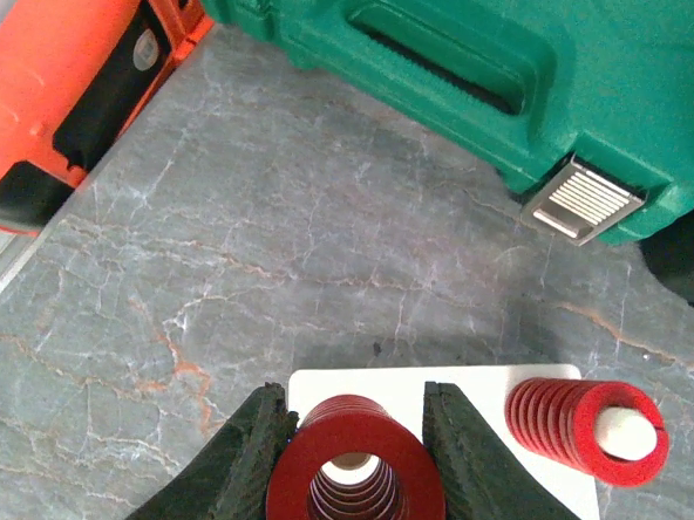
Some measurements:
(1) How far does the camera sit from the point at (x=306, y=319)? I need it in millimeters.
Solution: 202mm
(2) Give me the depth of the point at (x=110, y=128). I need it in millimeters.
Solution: 234mm
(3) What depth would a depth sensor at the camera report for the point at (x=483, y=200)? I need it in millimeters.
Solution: 218mm
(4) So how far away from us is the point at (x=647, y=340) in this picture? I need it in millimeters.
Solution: 204mm
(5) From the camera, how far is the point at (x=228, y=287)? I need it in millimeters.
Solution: 204mm
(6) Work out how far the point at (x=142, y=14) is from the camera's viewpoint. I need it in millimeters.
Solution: 226mm
